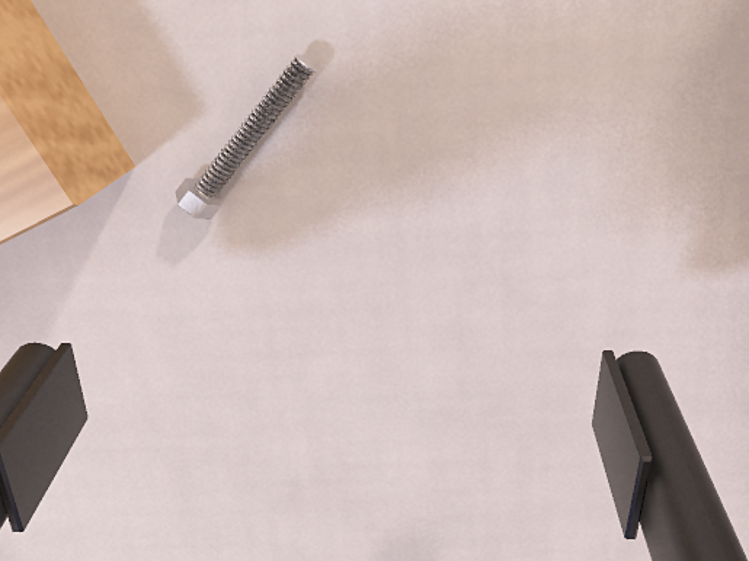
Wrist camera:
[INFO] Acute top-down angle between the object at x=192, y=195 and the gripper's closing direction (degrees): 51
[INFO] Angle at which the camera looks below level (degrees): 66
